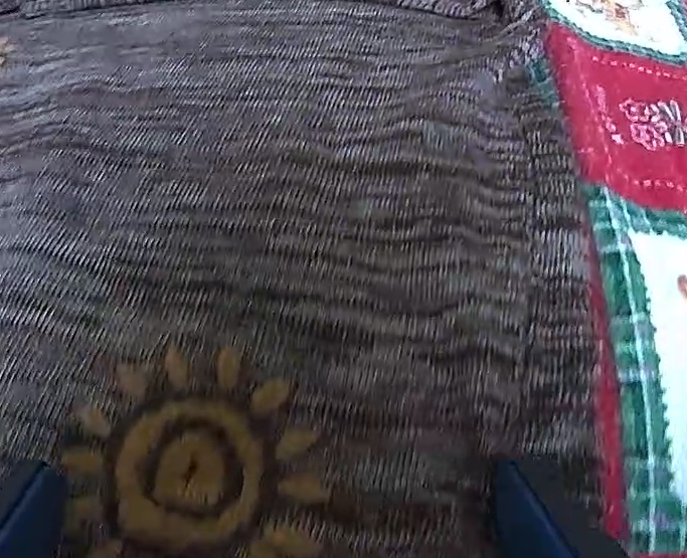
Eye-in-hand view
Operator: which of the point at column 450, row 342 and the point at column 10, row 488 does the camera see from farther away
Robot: the point at column 450, row 342
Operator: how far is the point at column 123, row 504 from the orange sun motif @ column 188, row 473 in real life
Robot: 1.5 cm
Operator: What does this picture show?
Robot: A close view of wrinkled brown ribbed fabric with a yellowish-orange sun design, beside a red, green and white patterned cloth, with dark blue gripper tips at the bottom edge.
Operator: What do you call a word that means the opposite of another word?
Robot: An antonym
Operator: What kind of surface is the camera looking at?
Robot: Soft, patterned fabric
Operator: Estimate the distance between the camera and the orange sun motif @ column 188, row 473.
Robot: 11.4 cm
